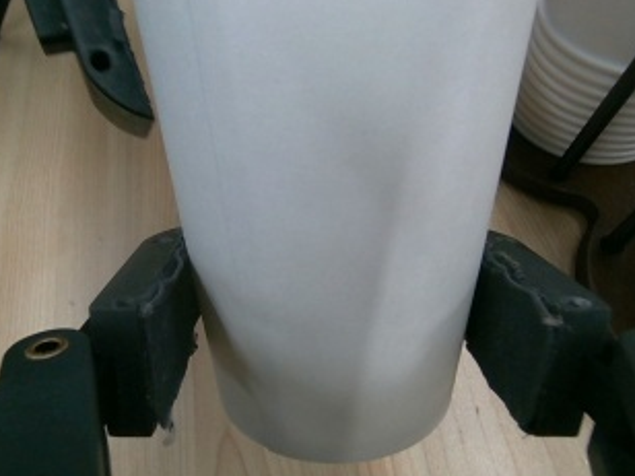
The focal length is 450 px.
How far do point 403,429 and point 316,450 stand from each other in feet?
0.056

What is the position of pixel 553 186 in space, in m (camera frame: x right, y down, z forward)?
(0.103, -0.023, 0.202)

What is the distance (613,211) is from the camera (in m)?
0.194

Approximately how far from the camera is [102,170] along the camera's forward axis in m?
0.235

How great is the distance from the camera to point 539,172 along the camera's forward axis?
20.6cm

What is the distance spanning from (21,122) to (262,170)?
0.265 metres

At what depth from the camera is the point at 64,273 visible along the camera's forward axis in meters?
0.206

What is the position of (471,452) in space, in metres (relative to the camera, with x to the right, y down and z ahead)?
(0.055, 0.077, 0.164)

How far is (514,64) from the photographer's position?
6.2cm

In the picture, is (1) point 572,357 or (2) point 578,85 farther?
(2) point 578,85

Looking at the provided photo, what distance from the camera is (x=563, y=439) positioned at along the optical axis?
0.540ft

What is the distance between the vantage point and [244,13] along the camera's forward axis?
50 mm

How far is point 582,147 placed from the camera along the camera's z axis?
183 mm

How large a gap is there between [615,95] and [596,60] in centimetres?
1.6

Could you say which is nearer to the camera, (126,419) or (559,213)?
(126,419)

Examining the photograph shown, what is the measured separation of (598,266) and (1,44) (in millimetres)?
375

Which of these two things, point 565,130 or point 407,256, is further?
point 565,130

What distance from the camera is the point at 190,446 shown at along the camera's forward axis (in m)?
0.168

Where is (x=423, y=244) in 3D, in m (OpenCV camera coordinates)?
(0.015, 0.001, 0.067)

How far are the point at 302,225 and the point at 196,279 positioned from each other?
0.028m

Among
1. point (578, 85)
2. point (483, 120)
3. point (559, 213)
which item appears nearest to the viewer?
point (483, 120)

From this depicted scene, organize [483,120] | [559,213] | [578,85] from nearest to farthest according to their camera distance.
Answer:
[483,120] < [578,85] < [559,213]

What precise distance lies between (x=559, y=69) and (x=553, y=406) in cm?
15.2
